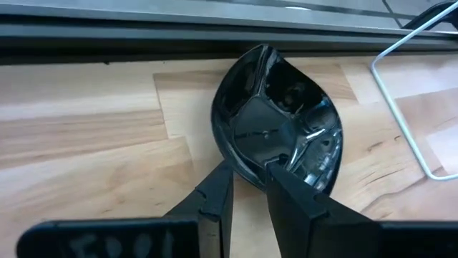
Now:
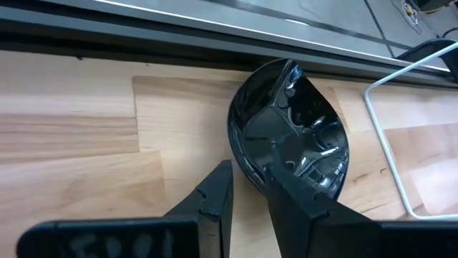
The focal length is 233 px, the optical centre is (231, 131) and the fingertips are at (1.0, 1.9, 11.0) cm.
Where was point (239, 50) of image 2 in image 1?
[240, 38]
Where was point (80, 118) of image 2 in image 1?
[116, 114]
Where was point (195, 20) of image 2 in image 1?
[193, 16]
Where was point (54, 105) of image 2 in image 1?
[93, 105]
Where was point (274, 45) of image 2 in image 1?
[272, 30]
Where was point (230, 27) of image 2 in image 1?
[225, 18]
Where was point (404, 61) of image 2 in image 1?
[408, 30]
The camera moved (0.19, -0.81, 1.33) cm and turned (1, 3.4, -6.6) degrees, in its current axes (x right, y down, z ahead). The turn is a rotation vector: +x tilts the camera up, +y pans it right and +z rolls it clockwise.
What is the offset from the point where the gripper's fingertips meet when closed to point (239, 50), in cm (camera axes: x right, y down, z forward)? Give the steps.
Match in image 1: (240, 38)
Lens distortion: small
Without the rotation = (240, 38) rotated by (-1, -3.4, 6.6) degrees = (236, 44)
Disparity in y = 44 − 50 = -6 px, too small to triangulate
Depth ≈ 14.2 cm
Right of the camera = (x − centre x) × depth / focal length = (239 − 231) × 14.2 / 233 = 0.5 cm
Down from the camera = (y − centre y) × depth / focal length = (50 − 131) × 14.2 / 233 = -4.9 cm
From the fingertips = (right, down, depth) − fingertips = (0.5, -4.9, 14.2) − (1.0, 1.9, 11.0) = (-0.5, -6.8, 3.2) cm
Between the fingers? no
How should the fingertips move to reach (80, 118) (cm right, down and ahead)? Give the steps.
Match in image 1: (116, 114)
Lens distortion: small
Without the rotation = (116, 114) rotated by (-1, -3.4, 6.6) degrees = (101, 103)
Disparity in x = 101 − 80 = 21 px
Pixels from centre = 101 − 231 = -130 px
Depth = (focal length × move right − pixels from centre × move ahead) / disparity = (233 × 0.19 − (-130) × 1.33) / 21 = (44.27 − (-172.9)) / 21 = 217.17 / 21 = 10.3 cm
Right of the camera = (x − centre x) × depth / focal length = (80 − 231) × 10.3 / 233 = -6.7 cm
Down from the camera = (y − centre y) × depth / focal length = (118 − 131) × 10.3 / 233 = -0.6 cm
From the fingertips = (right, down, depth) − fingertips = (-6.7, -0.6, 10.3) − (1.0, 1.9, 11.0) = (-7.7, -2.5, -0.7) cm
Between the fingers? no
